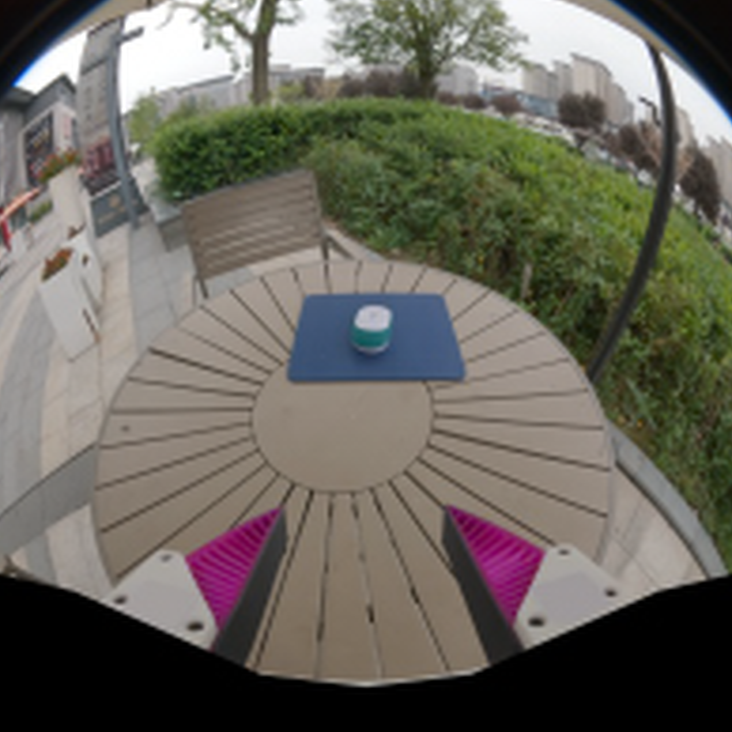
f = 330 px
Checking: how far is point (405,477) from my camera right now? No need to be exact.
Roughly 36 cm.
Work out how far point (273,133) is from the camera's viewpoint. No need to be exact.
Its depth is about 265 cm.
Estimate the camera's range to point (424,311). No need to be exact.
Approximately 57 cm.
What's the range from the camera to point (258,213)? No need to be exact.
It's about 98 cm away.
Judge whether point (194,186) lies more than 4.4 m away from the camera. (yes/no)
No.
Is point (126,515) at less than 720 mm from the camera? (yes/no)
Yes.
